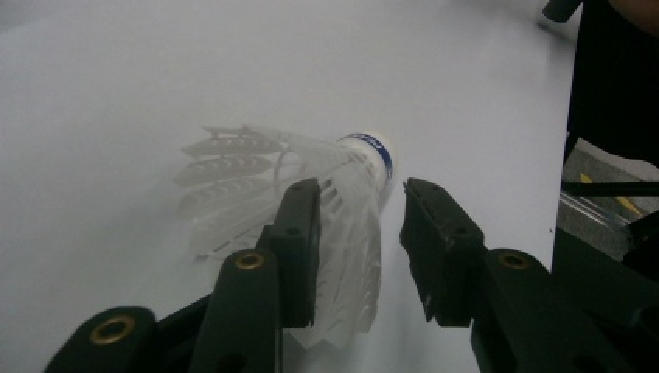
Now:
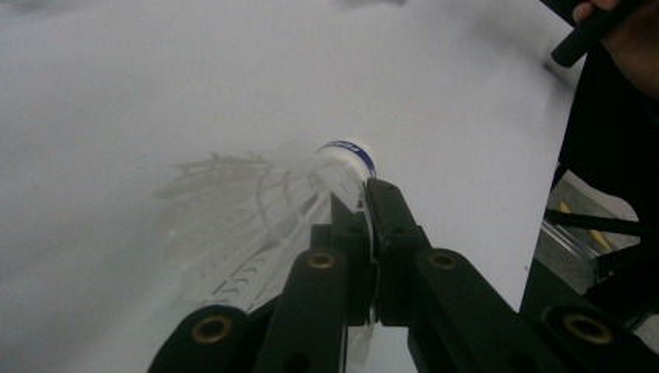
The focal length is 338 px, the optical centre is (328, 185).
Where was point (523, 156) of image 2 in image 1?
[530, 115]
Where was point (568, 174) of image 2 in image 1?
[581, 143]
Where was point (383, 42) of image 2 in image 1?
[362, 21]
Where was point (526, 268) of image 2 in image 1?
[552, 231]
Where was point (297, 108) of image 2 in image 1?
[277, 95]
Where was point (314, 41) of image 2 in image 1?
[289, 28]
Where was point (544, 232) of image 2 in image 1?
[568, 206]
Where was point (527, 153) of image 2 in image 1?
[534, 112]
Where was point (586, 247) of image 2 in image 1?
[615, 216]
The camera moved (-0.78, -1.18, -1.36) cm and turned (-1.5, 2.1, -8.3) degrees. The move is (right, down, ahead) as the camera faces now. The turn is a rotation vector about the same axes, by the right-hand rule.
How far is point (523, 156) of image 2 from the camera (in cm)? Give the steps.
In image 1: (530, 115)
Lens distortion: small
Corrected for the turn = (530, 115) rotated by (1.5, -2.1, 8.3) degrees = (523, 136)
Shift in y = 136 − 156 = -20 px
Pixels from centre = 136 − 185 = -49 px
Depth = (focal length × move down − pixels from centre × move ahead) ÷ shift = (338 × (-1.18) − (-49) × (-1.36)) ÷ (-20) = (-398.84 − 66.64) ÷ (-20) = -465.48 ÷ (-20) = 23.3 cm
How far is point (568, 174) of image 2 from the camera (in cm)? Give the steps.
In image 1: (581, 143)
Lens distortion: small
Corrected for the turn = (581, 143) rotated by (1.5, -2.1, 8.3) degrees = (567, 170)
Shift in y = 170 − 174 = -4 px, too small to triangulate
Depth ≈ 156.8 cm
